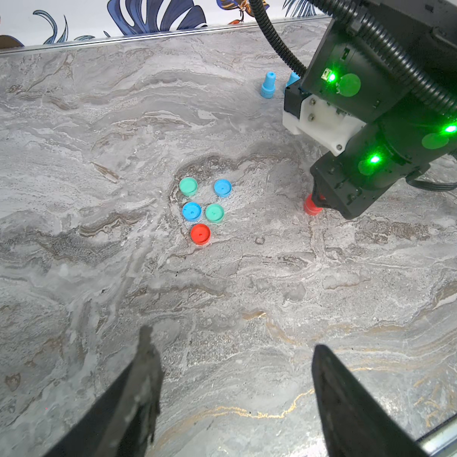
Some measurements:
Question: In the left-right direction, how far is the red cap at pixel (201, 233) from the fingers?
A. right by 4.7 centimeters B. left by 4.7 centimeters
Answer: B

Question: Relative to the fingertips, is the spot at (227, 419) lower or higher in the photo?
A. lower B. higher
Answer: A

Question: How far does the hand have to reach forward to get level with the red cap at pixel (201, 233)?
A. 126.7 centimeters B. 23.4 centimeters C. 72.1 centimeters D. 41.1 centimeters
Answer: B

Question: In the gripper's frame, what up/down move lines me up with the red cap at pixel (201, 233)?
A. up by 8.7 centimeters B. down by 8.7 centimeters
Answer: B

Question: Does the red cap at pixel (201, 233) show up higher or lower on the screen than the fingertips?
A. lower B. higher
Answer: B

